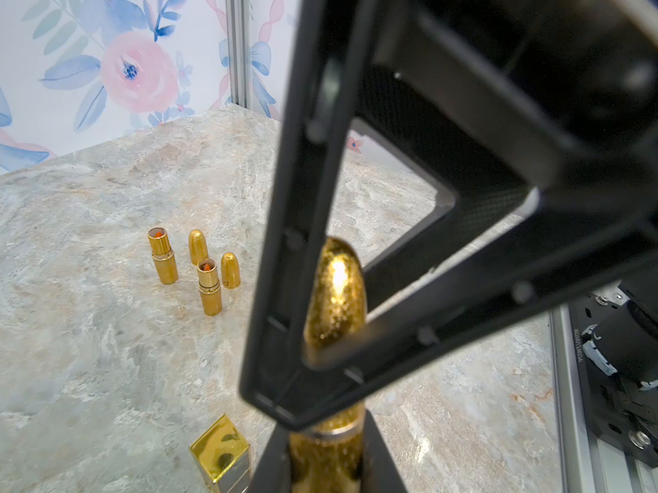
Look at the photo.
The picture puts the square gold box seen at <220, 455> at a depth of 0.151 m.
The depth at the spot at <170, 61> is 0.567 m.
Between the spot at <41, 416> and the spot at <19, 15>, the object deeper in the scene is the spot at <19, 15>.
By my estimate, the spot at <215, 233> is 0.384 m from the camera.
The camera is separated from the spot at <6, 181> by 0.391 m.
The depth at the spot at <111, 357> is 0.253 m.
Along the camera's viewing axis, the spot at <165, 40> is 0.546 m out.
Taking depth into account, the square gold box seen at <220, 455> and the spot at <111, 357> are 0.168 m apart.
